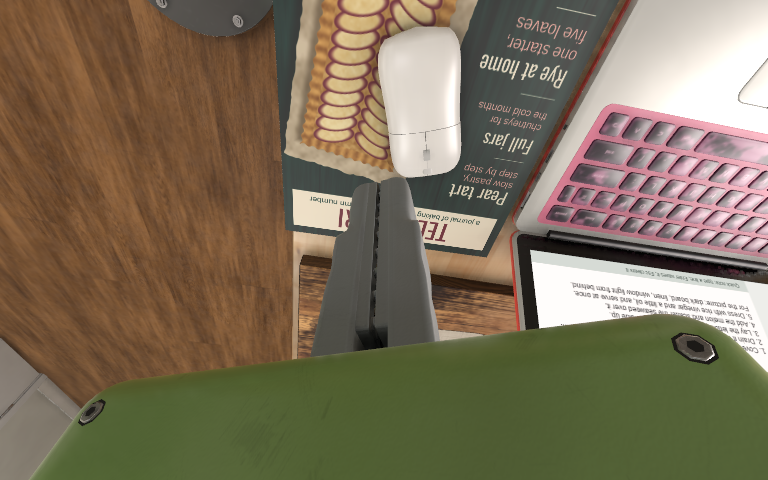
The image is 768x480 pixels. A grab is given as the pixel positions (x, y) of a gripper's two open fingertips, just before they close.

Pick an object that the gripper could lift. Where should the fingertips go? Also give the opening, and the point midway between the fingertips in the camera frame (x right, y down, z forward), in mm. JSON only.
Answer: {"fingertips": [[373, 117], [472, 101]], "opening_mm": 76, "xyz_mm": [29, -101, 233]}

